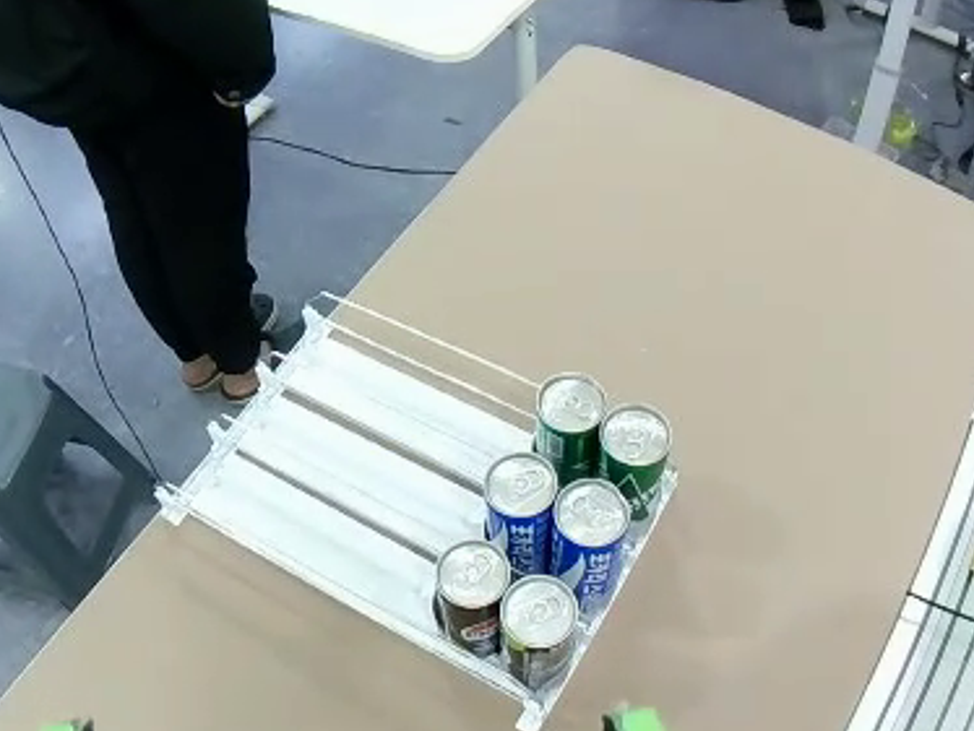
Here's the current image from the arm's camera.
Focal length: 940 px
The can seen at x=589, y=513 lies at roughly 62 cm from the camera.
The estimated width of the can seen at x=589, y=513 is 5 cm.
